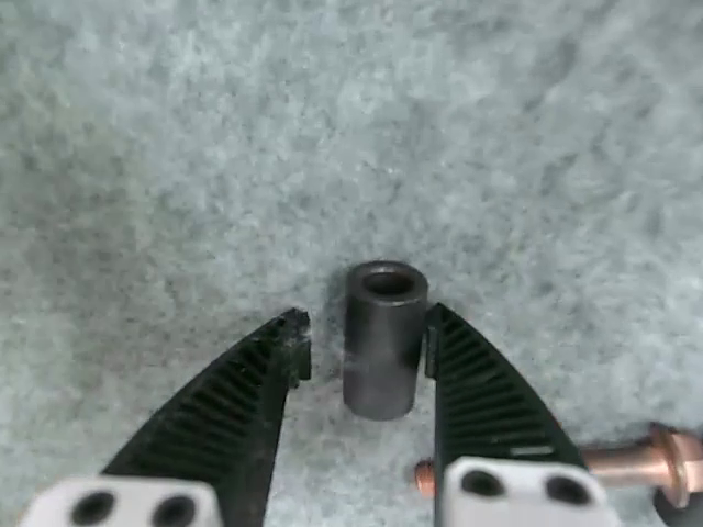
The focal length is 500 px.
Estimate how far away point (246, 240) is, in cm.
11.2
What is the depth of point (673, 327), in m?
0.117
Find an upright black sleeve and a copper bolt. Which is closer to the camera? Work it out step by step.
Upright black sleeve: pixel (383, 335), depth ≈ 10.6 cm
Copper bolt: pixel (643, 462), depth ≈ 12.9 cm
Compare the depths: 10.6 < 12.9
Answer: upright black sleeve
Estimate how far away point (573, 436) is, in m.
0.136
